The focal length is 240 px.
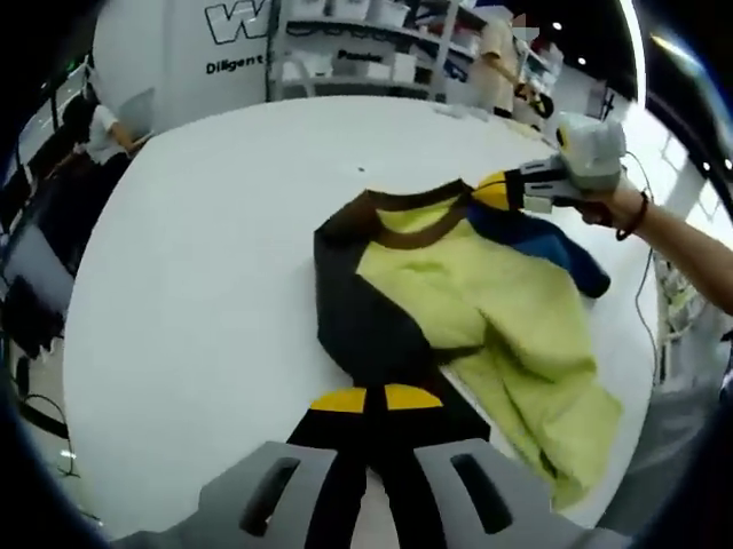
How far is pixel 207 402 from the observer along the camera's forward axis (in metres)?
0.126

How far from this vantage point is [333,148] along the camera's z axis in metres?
0.378

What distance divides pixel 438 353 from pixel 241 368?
5.69 inches

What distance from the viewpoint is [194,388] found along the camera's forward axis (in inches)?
5.07

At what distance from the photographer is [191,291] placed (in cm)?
17.7

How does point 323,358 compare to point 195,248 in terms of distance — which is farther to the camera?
point 195,248

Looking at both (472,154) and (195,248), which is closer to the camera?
(195,248)

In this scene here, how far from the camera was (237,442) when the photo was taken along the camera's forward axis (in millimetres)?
114

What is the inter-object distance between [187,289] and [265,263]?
82mm

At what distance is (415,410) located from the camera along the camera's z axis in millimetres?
80

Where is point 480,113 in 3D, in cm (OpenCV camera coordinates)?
(49.2, -72.4, 84.2)

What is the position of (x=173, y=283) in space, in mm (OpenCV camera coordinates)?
(-191, 9, 178)

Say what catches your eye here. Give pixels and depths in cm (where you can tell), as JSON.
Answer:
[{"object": "shirt", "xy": [481, 297]}, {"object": "blue sleeve", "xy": [550, 246]}, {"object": "white worktop", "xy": [207, 229], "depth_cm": 22.5}]

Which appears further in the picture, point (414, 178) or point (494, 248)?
point (414, 178)

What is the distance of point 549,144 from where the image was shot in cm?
98.7

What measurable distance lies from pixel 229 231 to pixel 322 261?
130mm

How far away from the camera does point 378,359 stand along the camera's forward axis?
11.9 cm

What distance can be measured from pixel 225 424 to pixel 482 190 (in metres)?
0.332
